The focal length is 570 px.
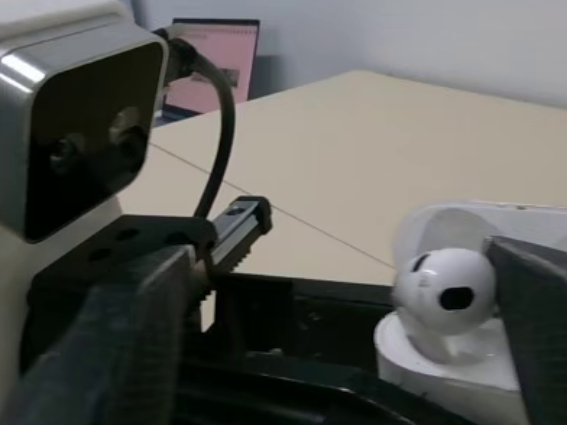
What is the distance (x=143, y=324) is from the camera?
0.076 meters

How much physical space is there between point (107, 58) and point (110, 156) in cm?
2.6

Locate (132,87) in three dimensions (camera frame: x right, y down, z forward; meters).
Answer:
(-0.034, -0.029, 0.130)

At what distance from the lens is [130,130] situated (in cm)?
13.7

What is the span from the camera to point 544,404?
0.081 m

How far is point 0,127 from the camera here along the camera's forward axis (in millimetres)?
106

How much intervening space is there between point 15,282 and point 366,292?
82 mm

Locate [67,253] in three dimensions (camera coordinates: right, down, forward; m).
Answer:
(-0.055, 0.010, 0.145)

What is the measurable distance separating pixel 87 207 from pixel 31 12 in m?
0.044

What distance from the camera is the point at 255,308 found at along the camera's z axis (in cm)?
14.1

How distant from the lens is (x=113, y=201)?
0.160 m

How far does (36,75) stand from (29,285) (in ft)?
0.185

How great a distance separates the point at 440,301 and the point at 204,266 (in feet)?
0.213

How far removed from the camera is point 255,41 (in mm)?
1044

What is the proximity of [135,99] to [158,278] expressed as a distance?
0.060 meters

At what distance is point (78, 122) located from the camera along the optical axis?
4.60 inches

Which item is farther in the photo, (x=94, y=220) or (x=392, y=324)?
(x=94, y=220)

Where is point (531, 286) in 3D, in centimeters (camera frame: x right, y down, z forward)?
(3.8, 1.1, 8.7)

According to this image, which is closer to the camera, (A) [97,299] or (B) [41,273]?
(A) [97,299]

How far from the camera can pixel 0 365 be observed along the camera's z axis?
0.136 m

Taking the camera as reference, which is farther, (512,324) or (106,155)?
(106,155)
